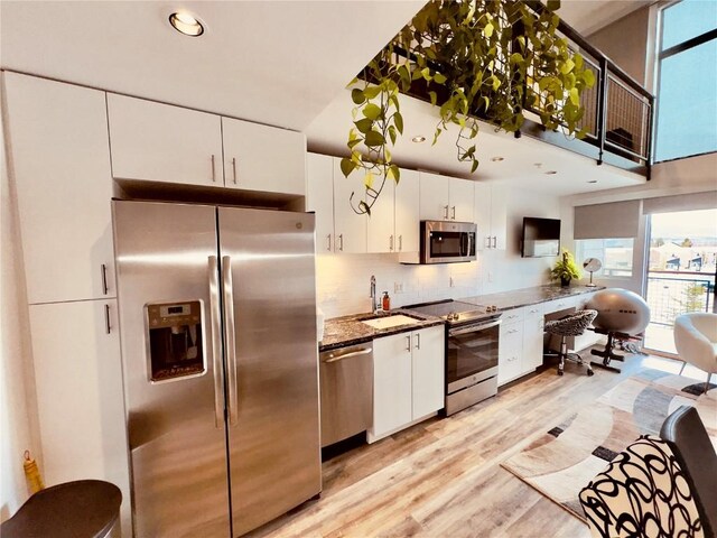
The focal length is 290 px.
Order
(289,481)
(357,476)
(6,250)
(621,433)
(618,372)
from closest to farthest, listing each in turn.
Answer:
(6,250) → (289,481) → (357,476) → (621,433) → (618,372)

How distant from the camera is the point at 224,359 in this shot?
1.50 meters

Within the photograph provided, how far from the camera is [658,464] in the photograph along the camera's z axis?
85 cm

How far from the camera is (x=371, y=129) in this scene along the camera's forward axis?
1364mm

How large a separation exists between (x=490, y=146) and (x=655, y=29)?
4.47 metres

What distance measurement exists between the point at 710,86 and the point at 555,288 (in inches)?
126

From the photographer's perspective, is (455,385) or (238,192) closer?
(238,192)

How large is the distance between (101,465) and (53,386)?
1.51 ft

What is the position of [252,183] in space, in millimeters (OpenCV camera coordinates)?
(-629, -509, 1737)

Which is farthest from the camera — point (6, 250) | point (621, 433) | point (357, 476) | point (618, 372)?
point (618, 372)

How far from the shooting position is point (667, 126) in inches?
162

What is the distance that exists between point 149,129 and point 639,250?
20.0 feet

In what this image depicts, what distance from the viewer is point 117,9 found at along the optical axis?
2.95ft

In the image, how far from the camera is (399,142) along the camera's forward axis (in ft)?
7.73

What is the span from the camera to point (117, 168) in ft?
4.64

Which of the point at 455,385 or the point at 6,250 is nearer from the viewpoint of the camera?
the point at 6,250

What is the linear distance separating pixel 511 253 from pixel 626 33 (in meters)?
3.87

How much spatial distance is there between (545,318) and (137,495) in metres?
4.50

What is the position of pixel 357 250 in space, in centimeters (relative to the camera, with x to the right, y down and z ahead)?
(0, -16, 252)

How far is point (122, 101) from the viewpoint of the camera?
1.40 m

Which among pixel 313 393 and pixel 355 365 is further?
pixel 355 365

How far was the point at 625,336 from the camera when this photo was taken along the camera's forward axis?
4258mm

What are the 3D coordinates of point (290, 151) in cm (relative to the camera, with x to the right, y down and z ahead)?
(-43, -74, 184)
